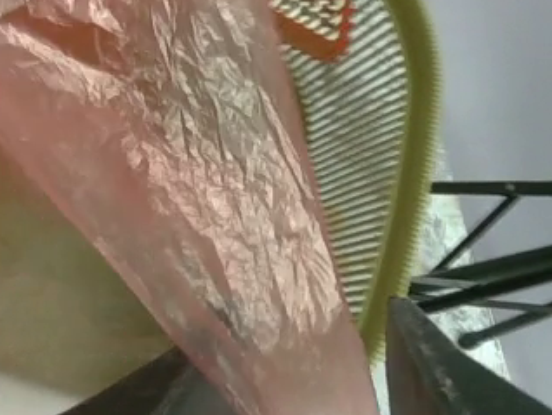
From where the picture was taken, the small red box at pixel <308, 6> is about 0.656 metres away.
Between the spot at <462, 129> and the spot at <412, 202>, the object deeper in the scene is the spot at <462, 129>.
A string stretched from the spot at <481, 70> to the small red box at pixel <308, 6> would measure 0.203 metres.
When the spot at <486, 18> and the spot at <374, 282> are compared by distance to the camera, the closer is the spot at <374, 282>.
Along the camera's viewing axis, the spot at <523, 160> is 0.687 metres out.
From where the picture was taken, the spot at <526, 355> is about 0.717 metres away.
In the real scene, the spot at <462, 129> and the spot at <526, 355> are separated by 0.256 metres, point to point.
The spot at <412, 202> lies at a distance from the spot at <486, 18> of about 0.475 metres.
